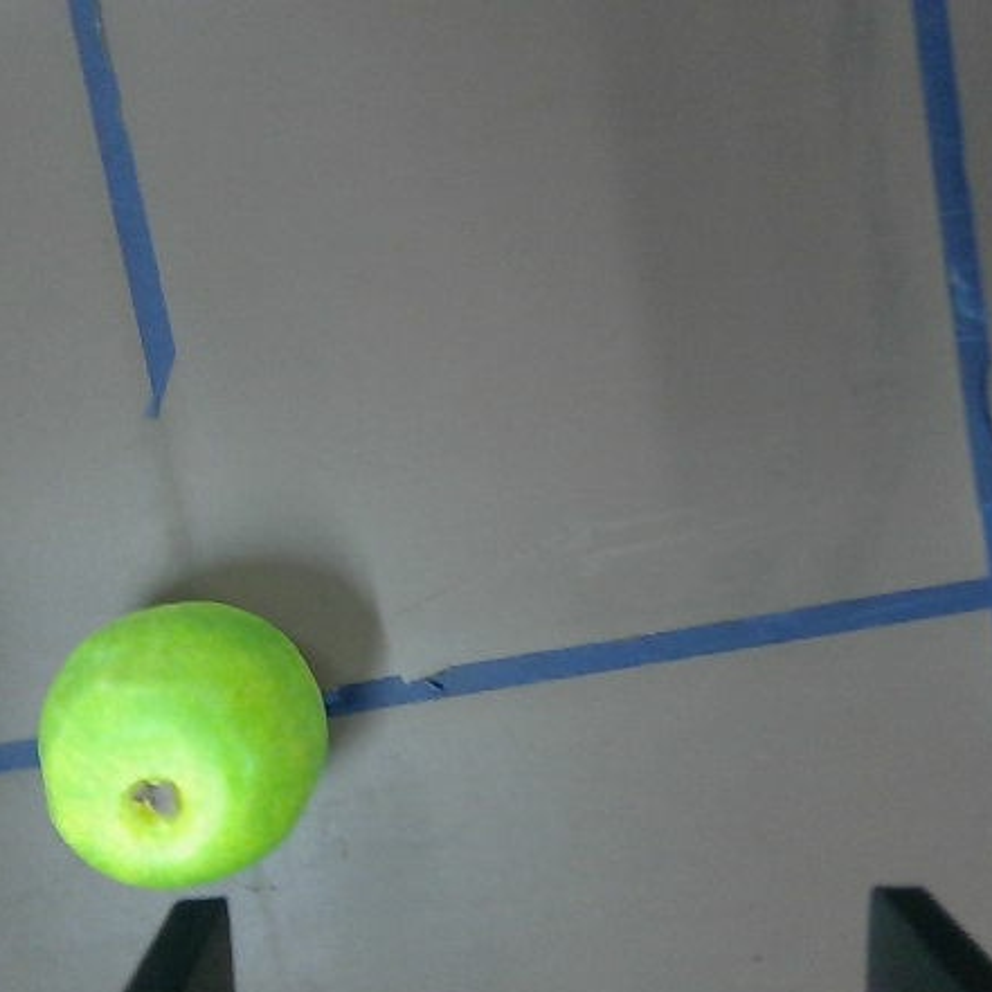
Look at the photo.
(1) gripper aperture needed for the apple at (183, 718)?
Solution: Probably around 7.7 centimeters.
